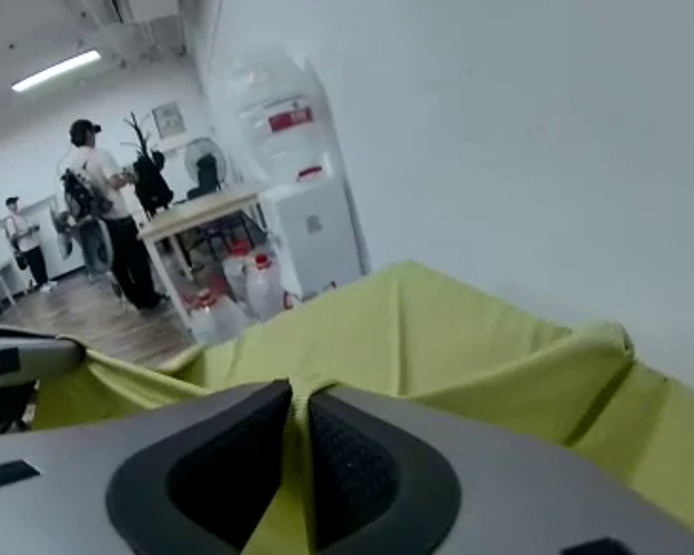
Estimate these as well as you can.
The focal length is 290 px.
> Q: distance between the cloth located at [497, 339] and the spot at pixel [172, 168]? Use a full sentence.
In the real scene, the cloth located at [497, 339] and the spot at pixel [172, 168] are separated by 493.6 cm, point to point.
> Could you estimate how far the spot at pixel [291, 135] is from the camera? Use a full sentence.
The distance between the camera and the spot at pixel [291, 135] comes out to 92.1 cm.
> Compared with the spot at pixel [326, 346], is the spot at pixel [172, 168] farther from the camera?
Yes.
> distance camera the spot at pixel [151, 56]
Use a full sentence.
The distance between the lens and the spot at pixel [151, 56] is 300.9 cm.
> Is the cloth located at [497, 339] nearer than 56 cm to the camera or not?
Yes.
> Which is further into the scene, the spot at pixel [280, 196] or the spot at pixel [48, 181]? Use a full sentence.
For the spot at pixel [280, 196] versus the spot at pixel [48, 181], the deeper object is the spot at pixel [48, 181].
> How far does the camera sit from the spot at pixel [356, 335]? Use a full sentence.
Relative to the camera, the spot at pixel [356, 335] sits at a depth of 40.0 cm.
